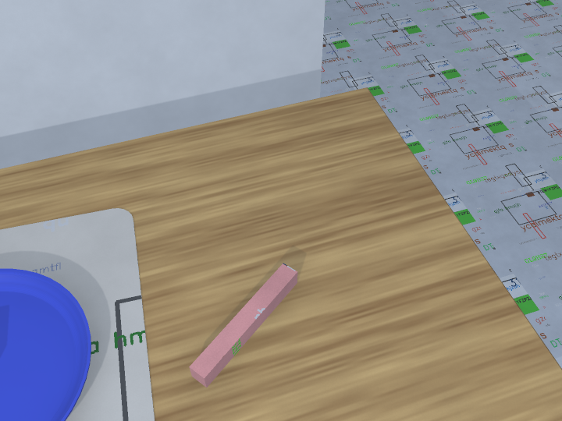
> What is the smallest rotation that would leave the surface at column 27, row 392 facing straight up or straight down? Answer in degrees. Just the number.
0
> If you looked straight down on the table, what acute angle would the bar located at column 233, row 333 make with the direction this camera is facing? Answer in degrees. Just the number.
38
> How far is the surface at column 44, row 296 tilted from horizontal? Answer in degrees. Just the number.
24
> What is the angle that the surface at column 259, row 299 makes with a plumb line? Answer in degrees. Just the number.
90
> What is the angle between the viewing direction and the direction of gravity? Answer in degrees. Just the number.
40
